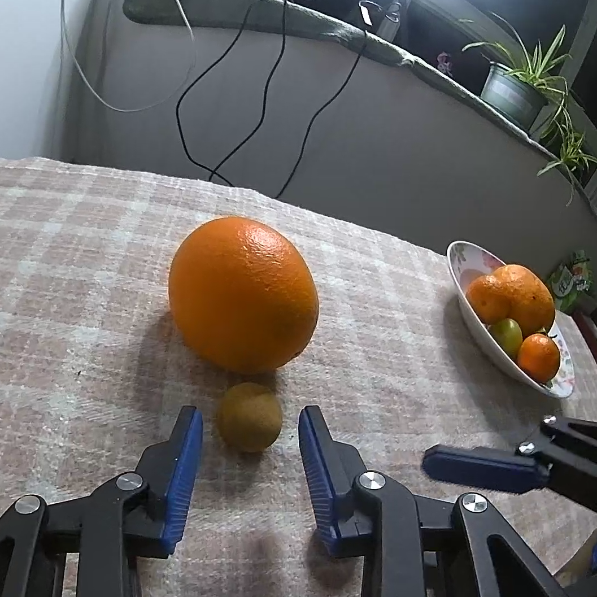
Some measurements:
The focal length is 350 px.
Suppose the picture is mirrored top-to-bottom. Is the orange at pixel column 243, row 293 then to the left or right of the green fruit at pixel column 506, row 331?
left
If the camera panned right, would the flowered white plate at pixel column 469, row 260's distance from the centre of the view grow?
no
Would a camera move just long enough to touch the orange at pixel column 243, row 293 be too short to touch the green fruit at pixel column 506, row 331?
yes
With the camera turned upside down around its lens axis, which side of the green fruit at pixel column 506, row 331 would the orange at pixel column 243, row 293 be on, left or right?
right
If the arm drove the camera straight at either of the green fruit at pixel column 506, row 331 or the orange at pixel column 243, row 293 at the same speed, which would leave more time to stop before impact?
the green fruit
